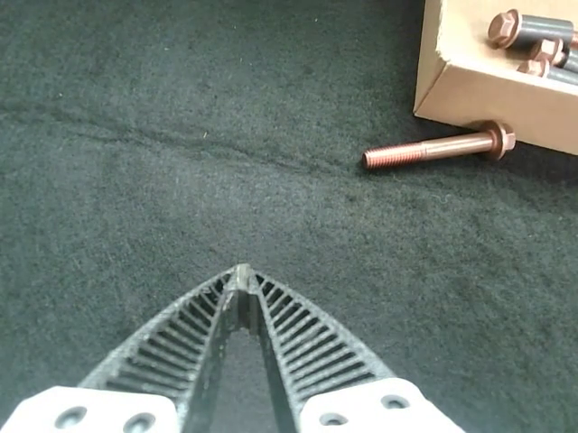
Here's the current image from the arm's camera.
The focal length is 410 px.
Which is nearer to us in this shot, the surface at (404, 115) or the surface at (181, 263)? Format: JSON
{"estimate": "surface at (181, 263)"}
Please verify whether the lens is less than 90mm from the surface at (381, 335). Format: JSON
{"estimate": false}
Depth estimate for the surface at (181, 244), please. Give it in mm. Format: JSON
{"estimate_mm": 159}
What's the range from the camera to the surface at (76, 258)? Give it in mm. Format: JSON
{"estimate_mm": 152}
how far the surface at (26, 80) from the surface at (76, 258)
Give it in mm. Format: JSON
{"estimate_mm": 85}
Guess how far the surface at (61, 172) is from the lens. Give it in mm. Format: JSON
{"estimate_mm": 164}
